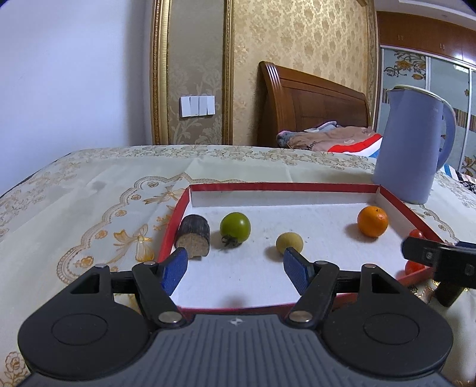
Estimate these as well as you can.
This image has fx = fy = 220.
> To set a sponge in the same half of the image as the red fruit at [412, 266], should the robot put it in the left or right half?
Right.
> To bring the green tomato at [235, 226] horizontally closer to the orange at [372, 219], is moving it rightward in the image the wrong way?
No.
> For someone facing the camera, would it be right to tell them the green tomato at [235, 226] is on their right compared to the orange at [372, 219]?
Yes.
